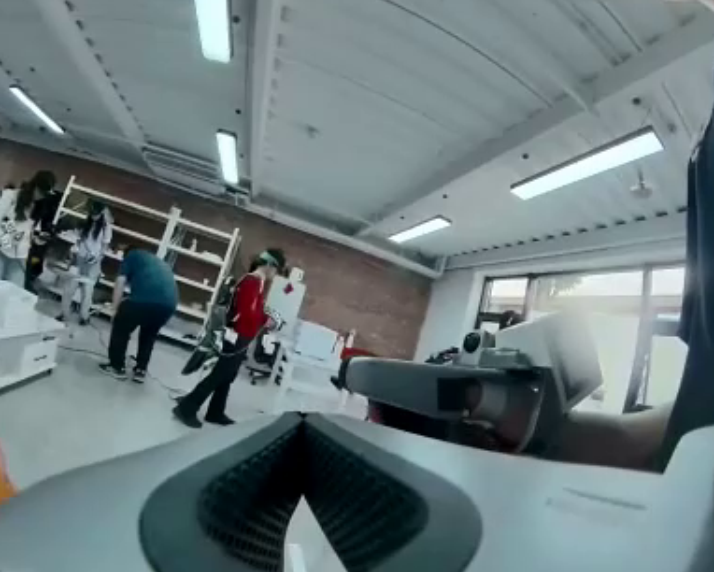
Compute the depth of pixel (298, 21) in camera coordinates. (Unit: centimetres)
134.4
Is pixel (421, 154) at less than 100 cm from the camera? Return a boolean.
false
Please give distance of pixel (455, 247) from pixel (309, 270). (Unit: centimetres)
250.6
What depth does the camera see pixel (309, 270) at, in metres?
4.696
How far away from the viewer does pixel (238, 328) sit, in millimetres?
1915
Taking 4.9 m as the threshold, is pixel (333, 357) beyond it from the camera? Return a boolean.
false
